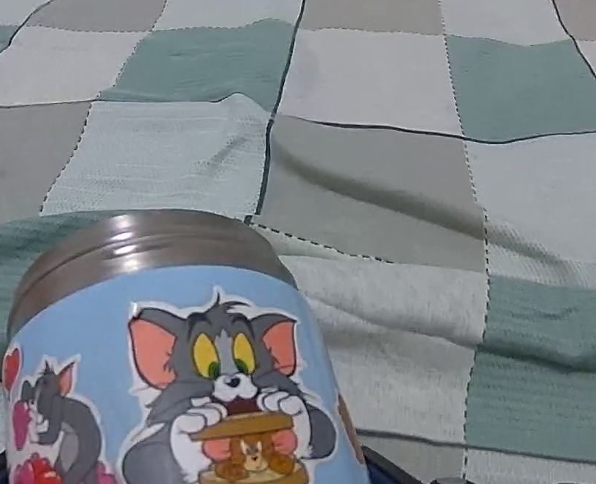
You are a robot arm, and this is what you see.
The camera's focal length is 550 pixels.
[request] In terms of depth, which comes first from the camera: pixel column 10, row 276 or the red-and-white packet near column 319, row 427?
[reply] not visible
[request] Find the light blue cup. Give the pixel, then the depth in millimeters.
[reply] column 190, row 438, 85 millimetres
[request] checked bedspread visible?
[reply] yes
